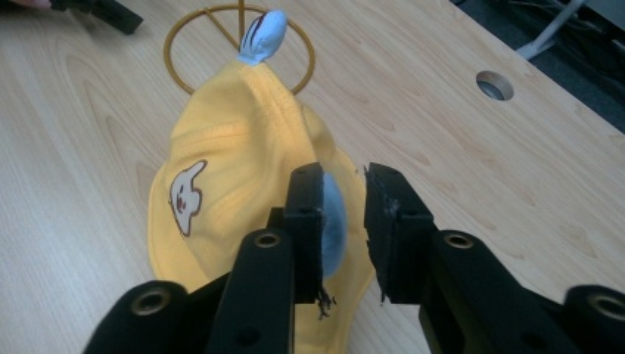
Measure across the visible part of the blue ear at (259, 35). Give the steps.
Real size ~ 1.8 cm
Opposite edges: (249, 29), (277, 46)
Apparent size = sqrt((277 - 249)**2 + (46 - 29)**2) = 33 px
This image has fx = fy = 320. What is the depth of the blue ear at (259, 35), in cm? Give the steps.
Distance from the camera = focal length * real size / apparent size = 320 * 1.8 / 33 = 17.5 cm
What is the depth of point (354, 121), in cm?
33.2
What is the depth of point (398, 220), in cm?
7.6
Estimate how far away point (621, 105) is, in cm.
141.3
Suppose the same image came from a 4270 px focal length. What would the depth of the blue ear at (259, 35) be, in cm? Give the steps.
Distance from the camera = focal length * real size / apparent size = 4270 * 1.8 / 33 = 232.9 cm
